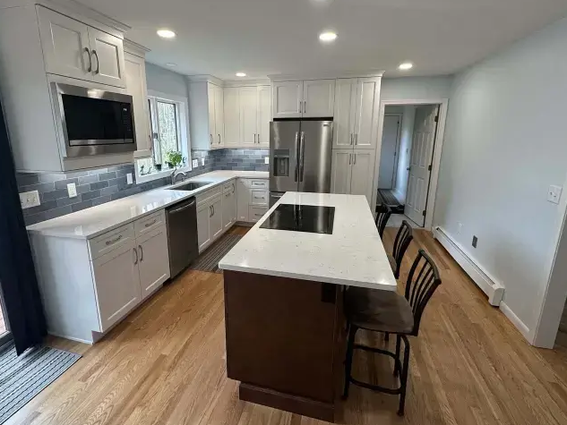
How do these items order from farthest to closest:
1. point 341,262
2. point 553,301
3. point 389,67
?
point 389,67 → point 553,301 → point 341,262

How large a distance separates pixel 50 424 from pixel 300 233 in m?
1.78

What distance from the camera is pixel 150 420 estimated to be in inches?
65.0

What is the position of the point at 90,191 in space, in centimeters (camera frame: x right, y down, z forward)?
(-183, -20, 262)

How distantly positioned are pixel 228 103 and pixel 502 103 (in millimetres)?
3585

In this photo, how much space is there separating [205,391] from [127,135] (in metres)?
2.04

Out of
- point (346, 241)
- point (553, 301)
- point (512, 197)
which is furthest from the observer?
point (512, 197)

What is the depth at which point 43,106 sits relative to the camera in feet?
5.73

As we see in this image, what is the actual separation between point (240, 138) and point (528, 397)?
14.1 ft

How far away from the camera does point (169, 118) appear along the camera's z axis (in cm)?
409

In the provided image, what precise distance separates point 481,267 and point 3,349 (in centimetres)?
434

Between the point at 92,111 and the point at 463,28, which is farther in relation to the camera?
the point at 463,28

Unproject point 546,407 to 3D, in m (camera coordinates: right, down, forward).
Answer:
(1.53, 1.14, 1.90)

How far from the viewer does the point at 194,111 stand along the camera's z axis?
4.32 meters

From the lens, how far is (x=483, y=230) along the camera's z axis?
10.8 ft

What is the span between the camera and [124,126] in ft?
7.67

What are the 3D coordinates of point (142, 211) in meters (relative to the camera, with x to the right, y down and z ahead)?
(-1.27, -0.01, 2.52)

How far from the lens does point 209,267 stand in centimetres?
349

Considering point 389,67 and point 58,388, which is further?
point 389,67

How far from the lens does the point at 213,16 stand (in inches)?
79.5

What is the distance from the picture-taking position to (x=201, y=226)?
3.64 meters

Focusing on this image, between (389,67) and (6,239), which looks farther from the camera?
(389,67)

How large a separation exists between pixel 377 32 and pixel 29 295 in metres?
3.40
